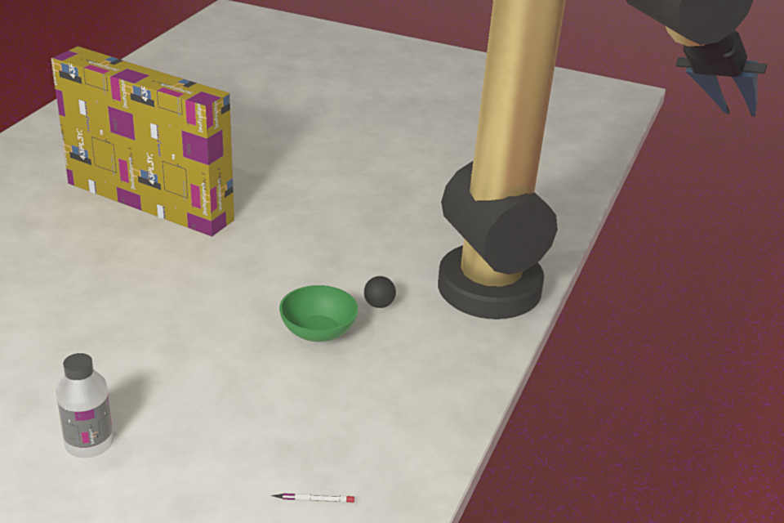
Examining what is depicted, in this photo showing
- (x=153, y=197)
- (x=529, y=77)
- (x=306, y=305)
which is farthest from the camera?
(x=153, y=197)

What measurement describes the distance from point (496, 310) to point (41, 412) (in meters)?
0.57

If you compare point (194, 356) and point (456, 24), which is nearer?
point (194, 356)

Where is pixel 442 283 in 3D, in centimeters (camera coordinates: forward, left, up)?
(145.1, -6.7, -2.9)

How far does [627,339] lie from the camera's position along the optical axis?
276.8 centimetres

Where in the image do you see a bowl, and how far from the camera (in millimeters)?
[318, 312], 1412 millimeters

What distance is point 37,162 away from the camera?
5.639ft

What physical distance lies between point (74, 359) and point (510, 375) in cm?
51.8

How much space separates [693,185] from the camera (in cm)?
346.5

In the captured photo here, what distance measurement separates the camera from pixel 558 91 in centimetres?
204.0

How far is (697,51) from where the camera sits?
1345 millimetres

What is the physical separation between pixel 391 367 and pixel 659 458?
126.6 cm

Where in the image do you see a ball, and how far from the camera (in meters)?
(380, 292), 1.410 meters

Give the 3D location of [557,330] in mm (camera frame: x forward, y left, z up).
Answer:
(2786, -424, -177)

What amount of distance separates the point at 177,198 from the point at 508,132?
20.36 inches

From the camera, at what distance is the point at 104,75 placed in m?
1.51

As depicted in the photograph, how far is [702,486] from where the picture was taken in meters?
2.34

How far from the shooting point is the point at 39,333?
1359mm

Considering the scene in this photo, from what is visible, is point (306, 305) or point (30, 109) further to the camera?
point (30, 109)
